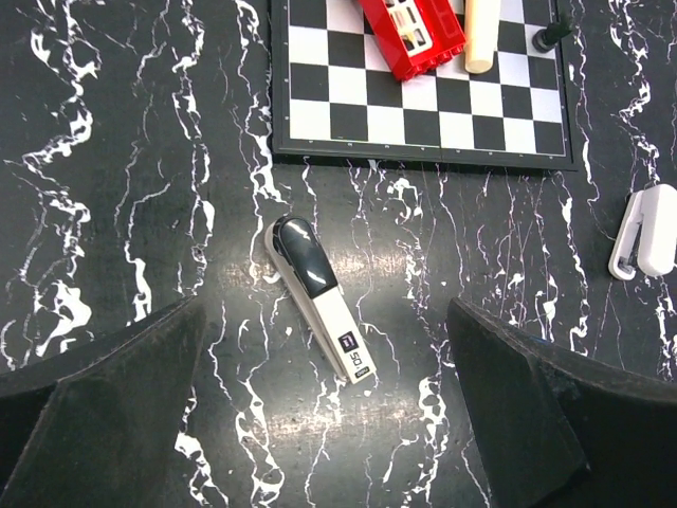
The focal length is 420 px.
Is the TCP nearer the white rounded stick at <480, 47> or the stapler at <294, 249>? It's the stapler.
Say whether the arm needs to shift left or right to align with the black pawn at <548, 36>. From what I can see, right.
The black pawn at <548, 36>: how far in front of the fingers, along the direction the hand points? I'd say 36.3 centimeters.
